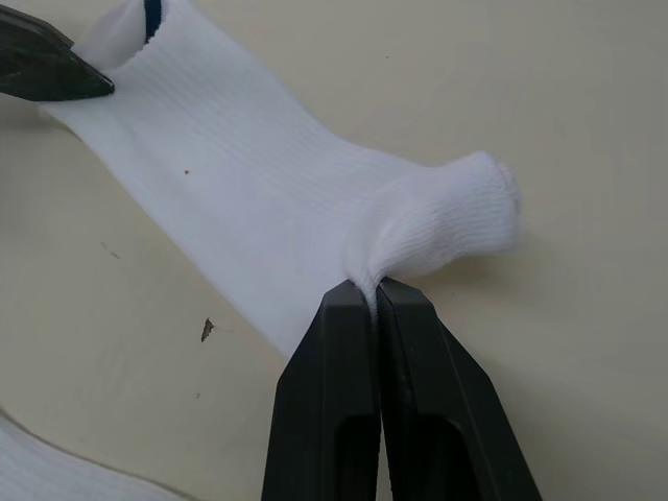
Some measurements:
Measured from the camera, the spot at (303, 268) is 0.12 m away.
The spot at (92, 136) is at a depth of 0.17 m.
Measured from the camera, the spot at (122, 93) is 0.17 m away.
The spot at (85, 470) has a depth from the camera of 0.10 m.
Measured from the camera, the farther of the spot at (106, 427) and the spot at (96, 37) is the spot at (96, 37).
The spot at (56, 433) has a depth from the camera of 0.11 m.
